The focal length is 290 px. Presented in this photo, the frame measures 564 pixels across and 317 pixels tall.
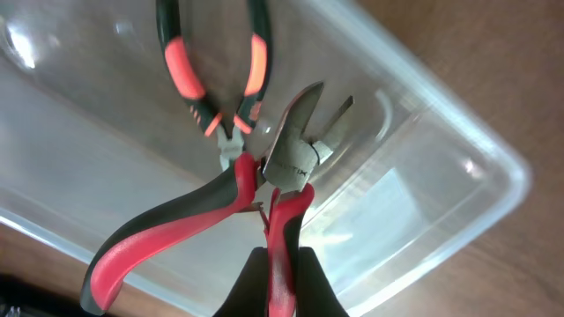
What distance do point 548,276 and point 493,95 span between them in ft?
0.674

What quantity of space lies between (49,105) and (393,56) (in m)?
0.265

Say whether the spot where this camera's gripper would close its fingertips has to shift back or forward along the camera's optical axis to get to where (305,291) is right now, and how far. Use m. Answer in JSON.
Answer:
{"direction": "back", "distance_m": 0.029}

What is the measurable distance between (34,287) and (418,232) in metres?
0.435

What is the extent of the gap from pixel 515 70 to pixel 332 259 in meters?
0.213

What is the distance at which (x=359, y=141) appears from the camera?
223 millimetres

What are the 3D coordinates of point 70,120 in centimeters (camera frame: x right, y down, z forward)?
(-17.1, -3.1, 23.2)

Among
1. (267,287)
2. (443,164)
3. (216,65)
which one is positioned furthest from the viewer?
(443,164)

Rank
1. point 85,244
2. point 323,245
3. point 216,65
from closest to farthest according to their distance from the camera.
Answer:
point 216,65 < point 323,245 < point 85,244

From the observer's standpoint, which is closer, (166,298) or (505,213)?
(505,213)

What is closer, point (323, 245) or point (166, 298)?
point (323, 245)

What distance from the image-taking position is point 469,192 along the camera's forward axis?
0.237 metres

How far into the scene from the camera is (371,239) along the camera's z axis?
0.268 metres

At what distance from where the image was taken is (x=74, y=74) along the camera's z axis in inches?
8.39

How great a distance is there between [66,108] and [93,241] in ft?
0.481

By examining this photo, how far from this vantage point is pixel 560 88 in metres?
0.194

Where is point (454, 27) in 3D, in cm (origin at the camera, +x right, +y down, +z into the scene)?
(11.2, -8.3, 18.1)

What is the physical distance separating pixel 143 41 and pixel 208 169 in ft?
0.354

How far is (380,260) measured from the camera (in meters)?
0.279

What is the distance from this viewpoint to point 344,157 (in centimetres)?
23.0

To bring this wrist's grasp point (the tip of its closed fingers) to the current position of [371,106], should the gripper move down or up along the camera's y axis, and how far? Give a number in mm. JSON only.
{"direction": "up", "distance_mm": 72}

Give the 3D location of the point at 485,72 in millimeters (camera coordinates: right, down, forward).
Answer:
(140, -58, 193)

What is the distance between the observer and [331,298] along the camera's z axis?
0.201 ft

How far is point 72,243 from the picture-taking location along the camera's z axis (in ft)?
0.983

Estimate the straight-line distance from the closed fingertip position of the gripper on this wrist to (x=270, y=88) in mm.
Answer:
142

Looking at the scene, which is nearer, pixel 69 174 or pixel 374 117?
pixel 374 117

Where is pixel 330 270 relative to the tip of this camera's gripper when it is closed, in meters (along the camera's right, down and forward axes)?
(0.052, 0.081, 0.197)
